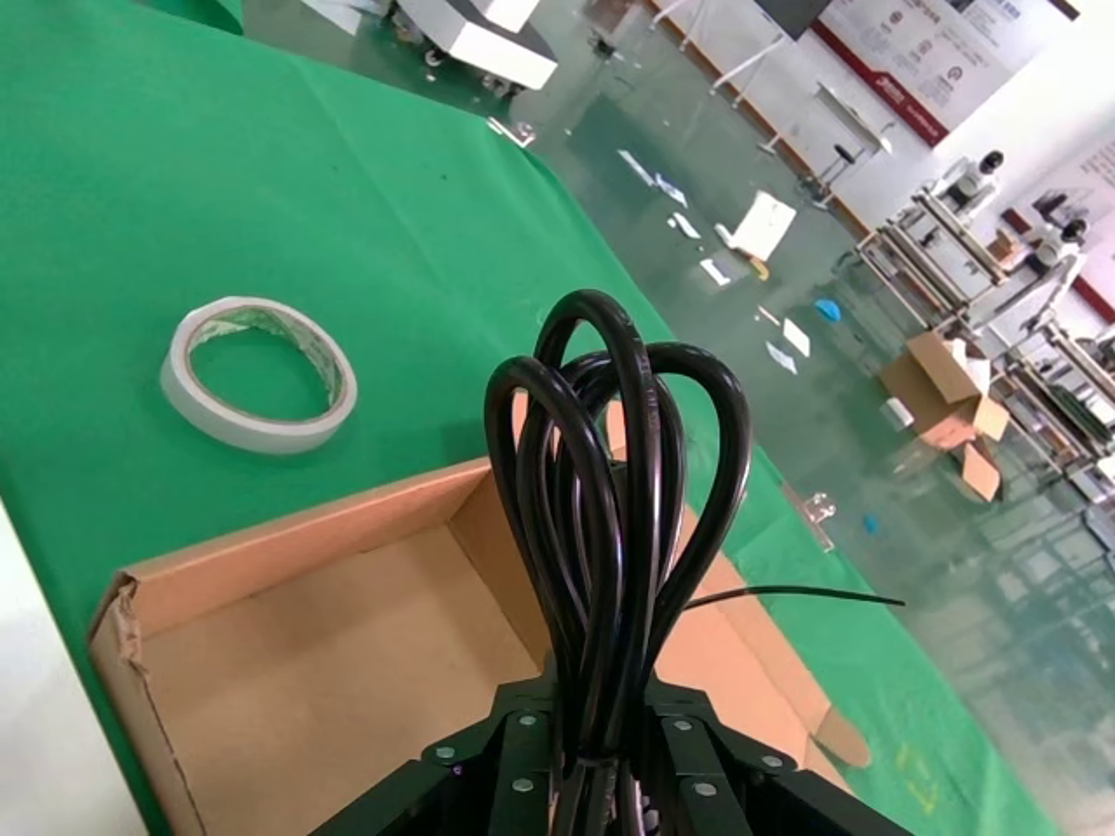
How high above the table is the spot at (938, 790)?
0.0 centimetres
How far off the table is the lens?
26.9 centimetres
